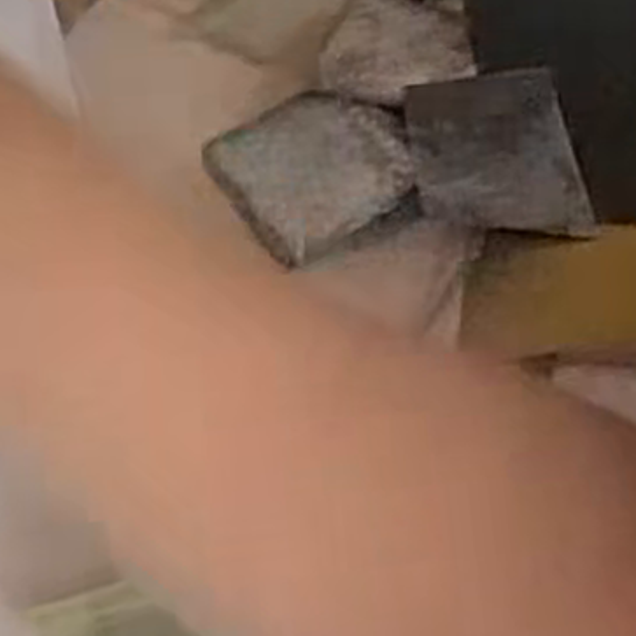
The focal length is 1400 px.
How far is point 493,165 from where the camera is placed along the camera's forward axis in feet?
2.70

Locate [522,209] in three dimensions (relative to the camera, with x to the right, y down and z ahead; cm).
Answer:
(11.8, -6.2, 80.3)

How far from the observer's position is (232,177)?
0.85 m

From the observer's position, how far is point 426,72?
0.87 metres

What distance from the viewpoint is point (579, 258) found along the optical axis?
2.575ft

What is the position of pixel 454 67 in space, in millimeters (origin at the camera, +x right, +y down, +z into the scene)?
(86, -158, 877)

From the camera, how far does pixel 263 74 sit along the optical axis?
0.93 meters

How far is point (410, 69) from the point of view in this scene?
2.859ft

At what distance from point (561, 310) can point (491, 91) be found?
0.16m

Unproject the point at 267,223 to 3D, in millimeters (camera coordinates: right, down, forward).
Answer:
(-29, -55, 819)

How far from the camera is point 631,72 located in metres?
0.87

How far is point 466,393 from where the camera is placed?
27.5 cm

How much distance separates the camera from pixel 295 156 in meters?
0.84
